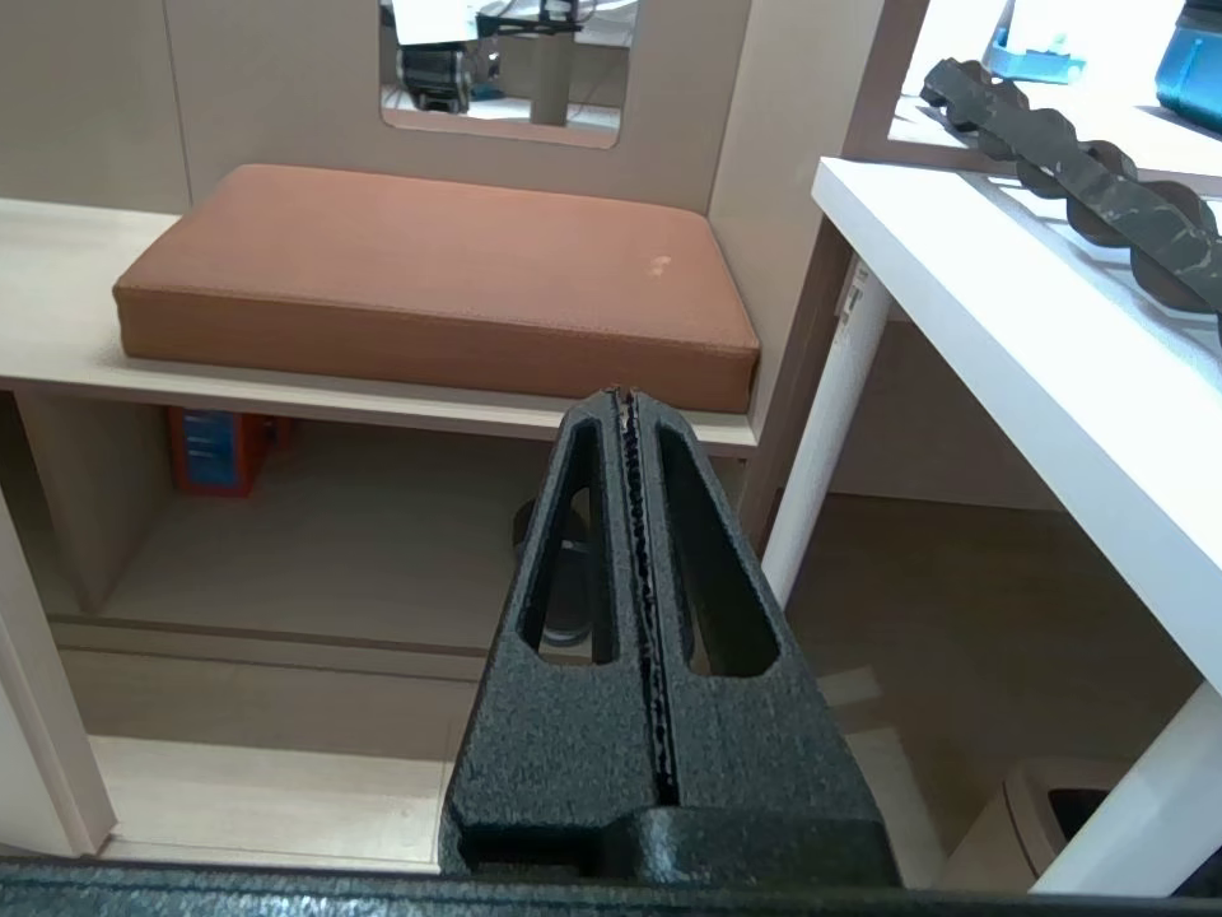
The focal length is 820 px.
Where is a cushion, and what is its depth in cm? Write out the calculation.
Location: (437, 273)
Opposite edges: (142, 255), (747, 311)
Size in pixels = √((747 − 142)² + (311 − 255)²) = 608 px
True size ≈ 66.4 cm
Depth = focal length × true size ÷ size in pixels = 820 × 66.4 ÷ 608 = 89.6 cm
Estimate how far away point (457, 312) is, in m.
0.85
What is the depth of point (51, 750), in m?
0.76
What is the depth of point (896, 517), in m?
1.46
